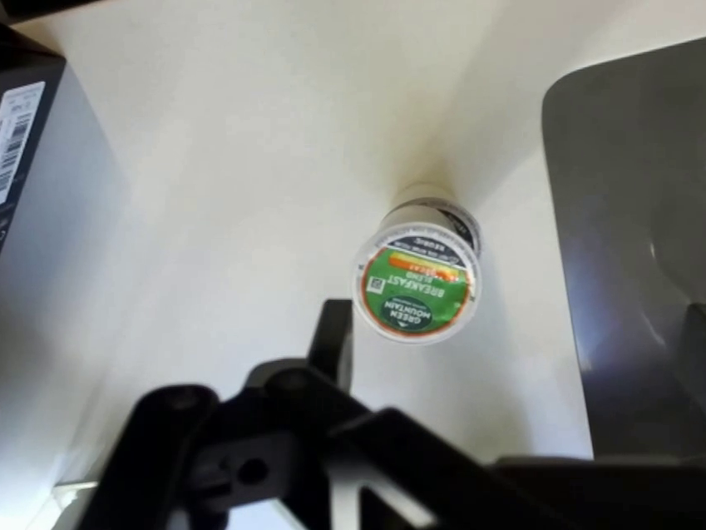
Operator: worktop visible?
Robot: Yes
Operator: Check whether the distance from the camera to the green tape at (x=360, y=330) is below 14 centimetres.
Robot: Not in this picture
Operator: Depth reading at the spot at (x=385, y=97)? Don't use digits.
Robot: Twenty-nine centimetres
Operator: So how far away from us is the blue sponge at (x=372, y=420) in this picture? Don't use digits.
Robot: Not in frame
